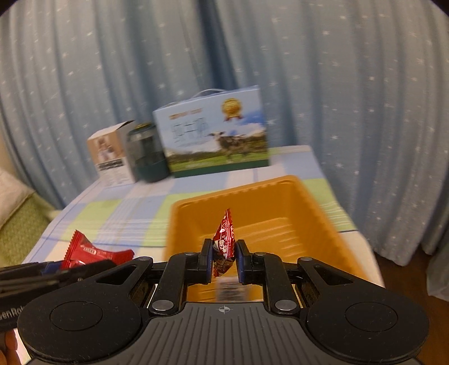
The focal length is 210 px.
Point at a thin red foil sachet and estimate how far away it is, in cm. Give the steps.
Pixel: (223, 238)
Edges: (213, 243), (235, 243)
Span in pixels = 235 − 213 = 22 px
True span ≈ 1.3 cm
Distance = focal length × true span / span in pixels = 210 × 1.3 / 22 = 12.4 cm
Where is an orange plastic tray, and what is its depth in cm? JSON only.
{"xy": [276, 216], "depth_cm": 36.3}
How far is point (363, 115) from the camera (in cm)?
59.0
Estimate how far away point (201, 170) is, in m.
0.578
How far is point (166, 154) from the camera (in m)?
0.568
